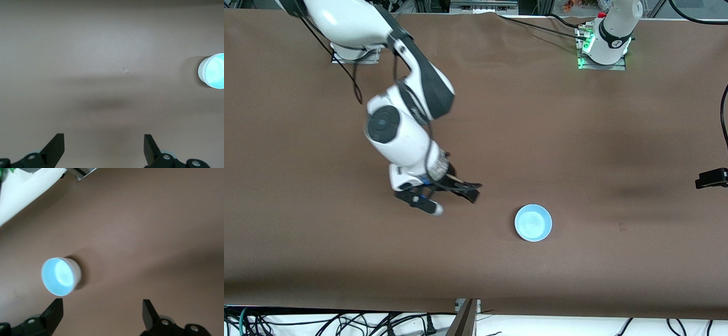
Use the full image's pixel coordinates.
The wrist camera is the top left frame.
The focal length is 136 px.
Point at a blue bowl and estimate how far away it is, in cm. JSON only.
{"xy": [214, 71], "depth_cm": 49.6}
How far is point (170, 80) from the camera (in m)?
0.513
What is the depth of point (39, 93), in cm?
50.9
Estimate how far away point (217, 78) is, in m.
0.498
